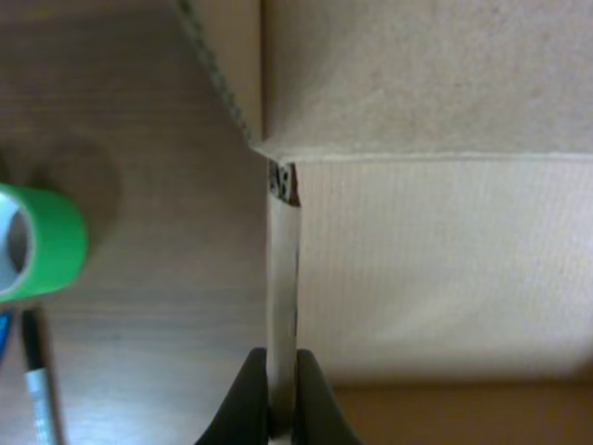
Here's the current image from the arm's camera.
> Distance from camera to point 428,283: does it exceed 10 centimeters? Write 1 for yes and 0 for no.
1
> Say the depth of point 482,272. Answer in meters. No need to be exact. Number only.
0.19
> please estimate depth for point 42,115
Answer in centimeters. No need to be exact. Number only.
34
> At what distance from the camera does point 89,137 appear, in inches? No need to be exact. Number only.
13
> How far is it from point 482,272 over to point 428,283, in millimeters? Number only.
25
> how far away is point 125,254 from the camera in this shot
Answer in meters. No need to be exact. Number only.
0.32
